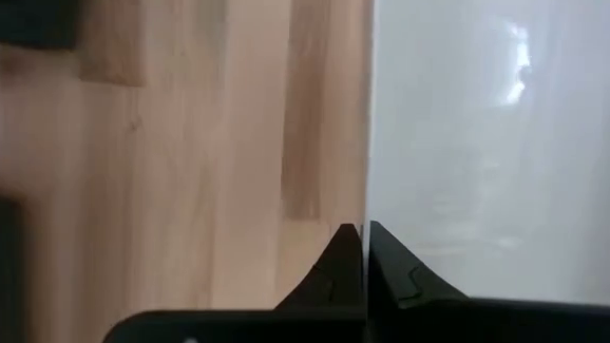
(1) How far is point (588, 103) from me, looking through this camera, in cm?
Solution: 21.8 cm
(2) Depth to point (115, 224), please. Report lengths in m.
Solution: 0.206 m
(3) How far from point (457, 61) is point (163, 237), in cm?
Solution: 21.2 cm
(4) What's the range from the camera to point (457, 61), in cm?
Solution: 21.0 cm
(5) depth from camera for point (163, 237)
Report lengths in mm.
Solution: 212 mm
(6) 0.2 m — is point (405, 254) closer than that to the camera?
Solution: yes
